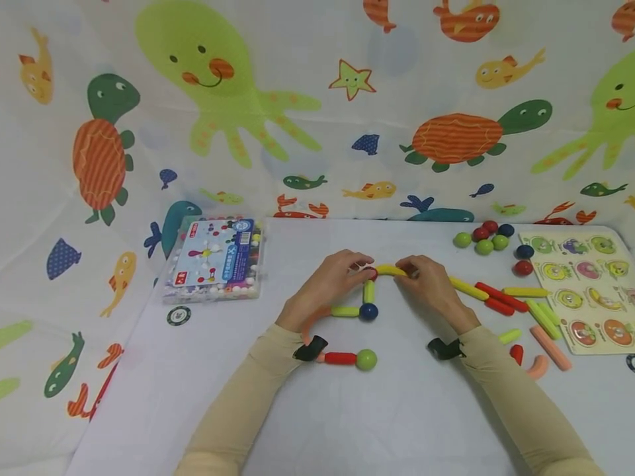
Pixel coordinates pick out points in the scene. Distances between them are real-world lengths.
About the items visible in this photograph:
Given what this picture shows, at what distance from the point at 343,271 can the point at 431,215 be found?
0.317 meters

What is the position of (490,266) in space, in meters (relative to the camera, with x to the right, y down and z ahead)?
(0.362, 0.068, 0.605)

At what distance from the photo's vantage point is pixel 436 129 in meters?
0.483

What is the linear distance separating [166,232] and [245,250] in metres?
0.176

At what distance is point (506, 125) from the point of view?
46.0 centimetres

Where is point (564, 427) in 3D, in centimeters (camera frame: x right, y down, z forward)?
(31.9, 27.4, 35.8)

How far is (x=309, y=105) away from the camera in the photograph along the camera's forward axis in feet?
1.541

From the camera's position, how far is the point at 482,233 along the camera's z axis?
64.2cm

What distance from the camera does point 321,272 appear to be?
49.5cm

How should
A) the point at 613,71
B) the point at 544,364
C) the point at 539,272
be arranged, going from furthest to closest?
the point at 539,272 → the point at 544,364 → the point at 613,71

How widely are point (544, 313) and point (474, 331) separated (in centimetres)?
20.6

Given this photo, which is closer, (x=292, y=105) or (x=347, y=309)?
(x=292, y=105)

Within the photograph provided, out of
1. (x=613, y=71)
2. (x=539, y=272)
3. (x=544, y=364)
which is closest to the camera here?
(x=613, y=71)

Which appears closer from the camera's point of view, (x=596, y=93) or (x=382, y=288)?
(x=596, y=93)

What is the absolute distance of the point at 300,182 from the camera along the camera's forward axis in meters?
0.628

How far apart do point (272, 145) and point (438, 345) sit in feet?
1.555

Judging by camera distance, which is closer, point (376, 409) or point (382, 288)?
point (376, 409)

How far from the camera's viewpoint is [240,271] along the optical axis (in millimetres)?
604

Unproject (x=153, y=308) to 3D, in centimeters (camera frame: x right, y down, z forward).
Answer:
(-29.7, 14.5, 62.0)

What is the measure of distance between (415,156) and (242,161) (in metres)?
0.318

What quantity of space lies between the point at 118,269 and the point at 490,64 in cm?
63.8

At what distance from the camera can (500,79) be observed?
39.9 cm

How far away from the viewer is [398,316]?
1.852ft
